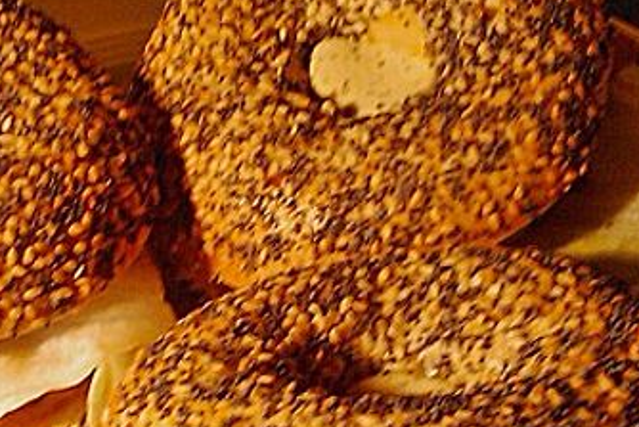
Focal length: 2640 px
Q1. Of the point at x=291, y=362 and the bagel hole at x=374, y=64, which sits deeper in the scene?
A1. bagel hole at x=374, y=64

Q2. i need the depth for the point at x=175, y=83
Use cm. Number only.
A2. 54.5

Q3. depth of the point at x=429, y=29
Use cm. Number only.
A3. 54.6

